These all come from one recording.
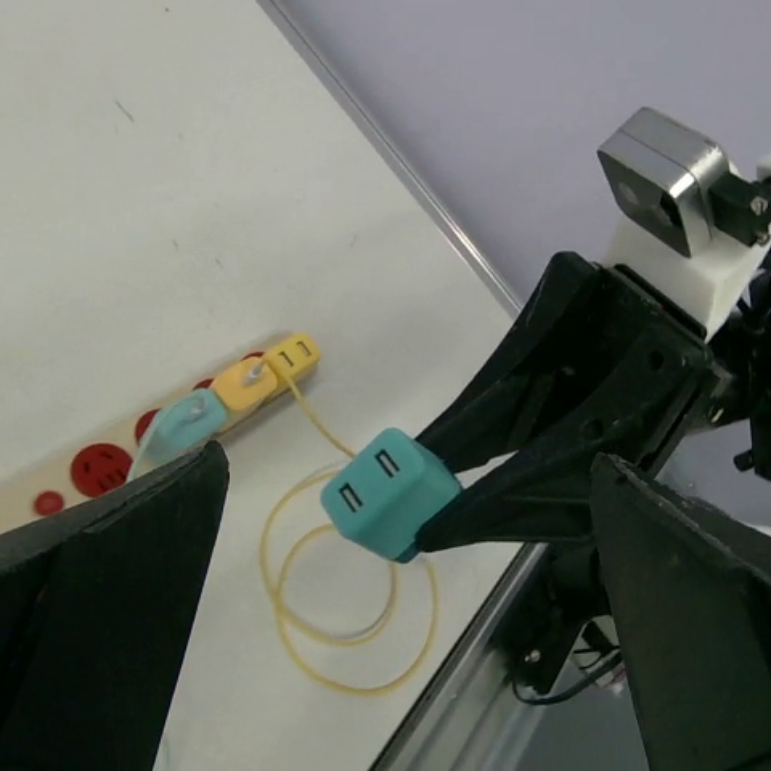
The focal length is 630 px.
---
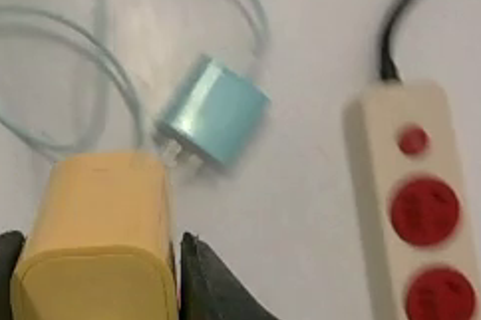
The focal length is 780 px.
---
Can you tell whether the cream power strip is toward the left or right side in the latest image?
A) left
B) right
B

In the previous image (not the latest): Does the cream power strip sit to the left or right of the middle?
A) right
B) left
B

